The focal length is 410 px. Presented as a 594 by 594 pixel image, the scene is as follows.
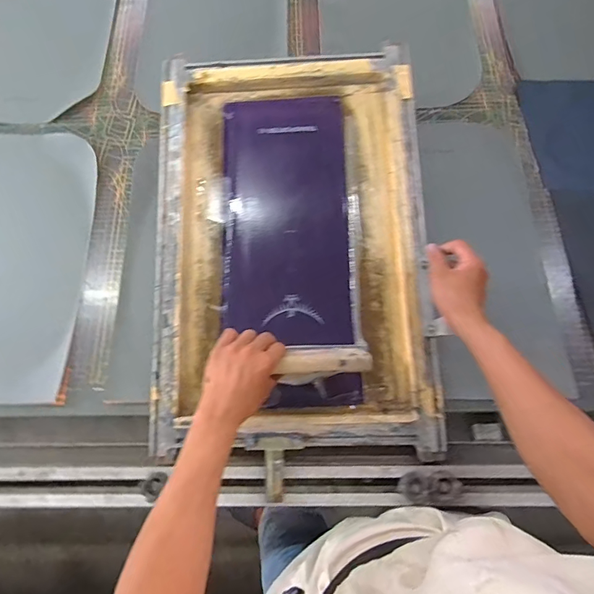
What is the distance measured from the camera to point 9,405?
65.1 centimetres

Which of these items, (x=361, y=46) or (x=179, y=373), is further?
(x=361, y=46)

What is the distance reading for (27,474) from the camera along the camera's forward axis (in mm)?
604

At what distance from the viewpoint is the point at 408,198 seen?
0.655 meters

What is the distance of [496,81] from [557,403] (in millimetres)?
660

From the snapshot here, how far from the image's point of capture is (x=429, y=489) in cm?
57.8

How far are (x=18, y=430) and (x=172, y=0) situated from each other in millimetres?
919

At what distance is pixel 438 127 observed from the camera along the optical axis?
790mm

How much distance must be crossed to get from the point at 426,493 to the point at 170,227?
1.763ft

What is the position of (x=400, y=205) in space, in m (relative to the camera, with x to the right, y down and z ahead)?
(0.165, -0.148, 0.660)

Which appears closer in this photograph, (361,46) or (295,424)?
(295,424)

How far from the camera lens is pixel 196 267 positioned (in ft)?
2.205

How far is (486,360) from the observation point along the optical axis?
0.528m

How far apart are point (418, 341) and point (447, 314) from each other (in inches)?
3.27

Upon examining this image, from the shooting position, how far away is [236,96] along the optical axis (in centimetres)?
70.8

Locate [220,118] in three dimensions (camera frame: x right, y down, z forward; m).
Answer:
(-0.137, -0.318, 0.704)

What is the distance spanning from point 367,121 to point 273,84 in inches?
6.89

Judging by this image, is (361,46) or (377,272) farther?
(361,46)

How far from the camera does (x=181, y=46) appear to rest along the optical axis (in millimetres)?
850

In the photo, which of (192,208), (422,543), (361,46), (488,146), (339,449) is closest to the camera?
(422,543)

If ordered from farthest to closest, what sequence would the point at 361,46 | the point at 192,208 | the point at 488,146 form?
the point at 361,46 > the point at 488,146 > the point at 192,208

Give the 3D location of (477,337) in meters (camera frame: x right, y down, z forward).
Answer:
(0.224, 0.048, 0.533)

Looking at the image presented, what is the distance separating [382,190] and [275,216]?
0.182 meters
